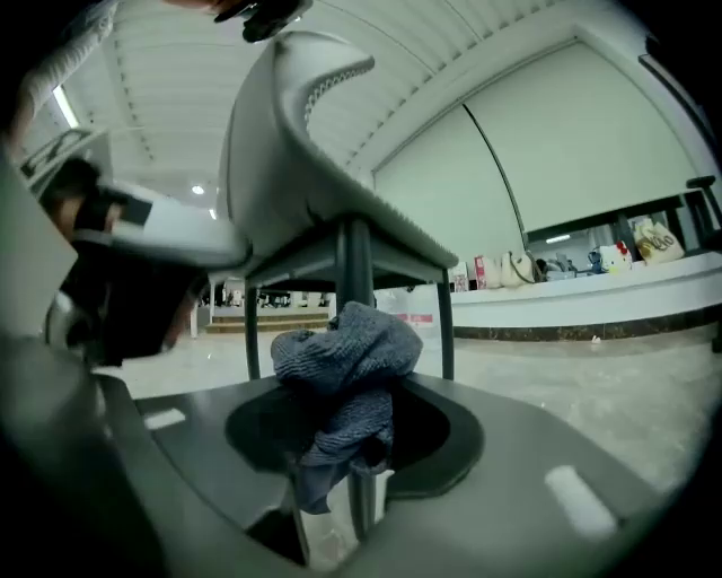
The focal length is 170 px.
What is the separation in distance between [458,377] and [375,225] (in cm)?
78.9

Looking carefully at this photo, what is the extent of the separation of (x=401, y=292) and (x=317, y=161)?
1.296 metres

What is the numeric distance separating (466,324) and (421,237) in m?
1.441

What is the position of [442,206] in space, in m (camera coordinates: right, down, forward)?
(0.935, -0.904, 1.687)

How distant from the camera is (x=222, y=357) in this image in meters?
0.979

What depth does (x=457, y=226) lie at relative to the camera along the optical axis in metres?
1.565

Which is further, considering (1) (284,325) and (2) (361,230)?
(1) (284,325)

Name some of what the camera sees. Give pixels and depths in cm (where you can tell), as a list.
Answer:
- leg (352, 261): 12.3 cm
- cloth (337, 388)

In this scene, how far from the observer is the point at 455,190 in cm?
155.0

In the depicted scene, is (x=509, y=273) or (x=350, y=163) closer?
(x=509, y=273)

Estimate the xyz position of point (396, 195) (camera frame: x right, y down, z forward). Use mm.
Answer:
(545, -1322, 2272)

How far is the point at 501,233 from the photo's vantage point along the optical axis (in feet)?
3.963

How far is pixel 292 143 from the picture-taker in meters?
0.091

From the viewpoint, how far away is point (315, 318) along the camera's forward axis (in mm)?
2574

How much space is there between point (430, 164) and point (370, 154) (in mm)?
1106

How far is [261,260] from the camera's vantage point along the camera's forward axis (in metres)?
0.253

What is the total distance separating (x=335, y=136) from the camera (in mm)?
2196

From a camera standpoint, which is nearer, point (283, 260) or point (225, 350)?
point (283, 260)
